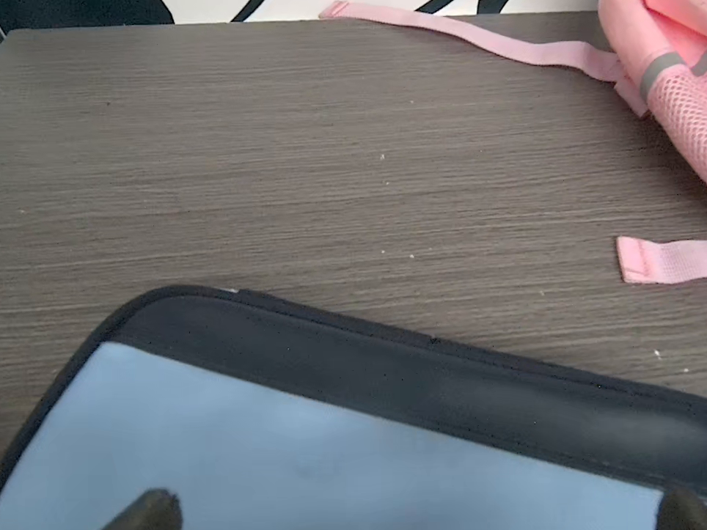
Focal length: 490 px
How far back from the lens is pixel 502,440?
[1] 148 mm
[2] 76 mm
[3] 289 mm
1
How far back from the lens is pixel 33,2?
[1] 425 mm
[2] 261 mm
1
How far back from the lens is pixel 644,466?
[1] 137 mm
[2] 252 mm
1
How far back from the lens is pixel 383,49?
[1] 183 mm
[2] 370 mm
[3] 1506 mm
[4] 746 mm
2
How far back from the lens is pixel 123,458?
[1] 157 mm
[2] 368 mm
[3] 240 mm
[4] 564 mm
1
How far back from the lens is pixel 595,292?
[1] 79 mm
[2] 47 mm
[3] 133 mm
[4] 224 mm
4
